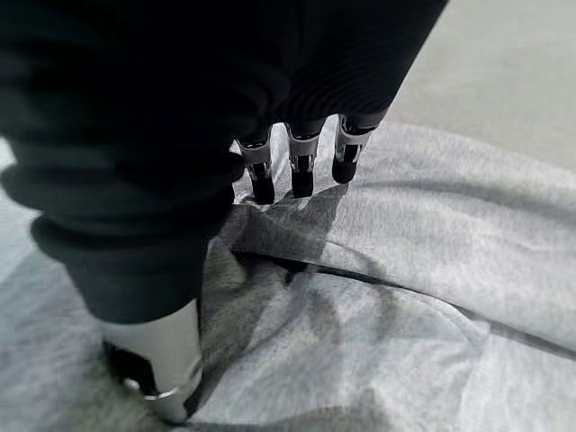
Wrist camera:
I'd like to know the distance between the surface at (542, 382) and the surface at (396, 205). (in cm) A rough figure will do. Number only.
11
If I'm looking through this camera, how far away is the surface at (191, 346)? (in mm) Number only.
82
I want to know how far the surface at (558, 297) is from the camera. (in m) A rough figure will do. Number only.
0.14
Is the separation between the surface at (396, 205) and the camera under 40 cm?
Yes.
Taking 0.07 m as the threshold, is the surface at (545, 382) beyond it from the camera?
Yes.
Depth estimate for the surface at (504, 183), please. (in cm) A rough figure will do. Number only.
17
